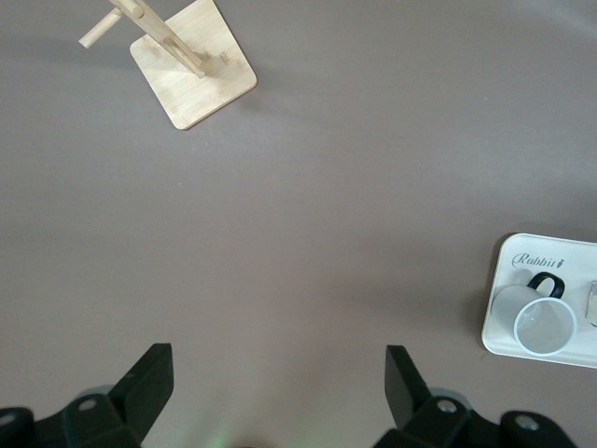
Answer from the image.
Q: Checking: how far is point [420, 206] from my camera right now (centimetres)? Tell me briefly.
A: The distance from the camera to point [420, 206] is 62.1 cm.
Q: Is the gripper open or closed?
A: Open
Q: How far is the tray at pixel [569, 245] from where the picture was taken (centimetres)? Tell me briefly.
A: In this image, the depth of the tray at pixel [569, 245] is roughly 61.7 cm.
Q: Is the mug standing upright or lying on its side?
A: The mug is standing upright.
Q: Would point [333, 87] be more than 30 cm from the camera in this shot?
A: Yes
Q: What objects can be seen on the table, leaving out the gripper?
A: Wooden stand with pegs, white tray, white mug with black handle, small pale item on the tray
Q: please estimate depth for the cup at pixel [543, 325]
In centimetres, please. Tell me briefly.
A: Measured from the camera, the cup at pixel [543, 325] is 59.4 cm away.
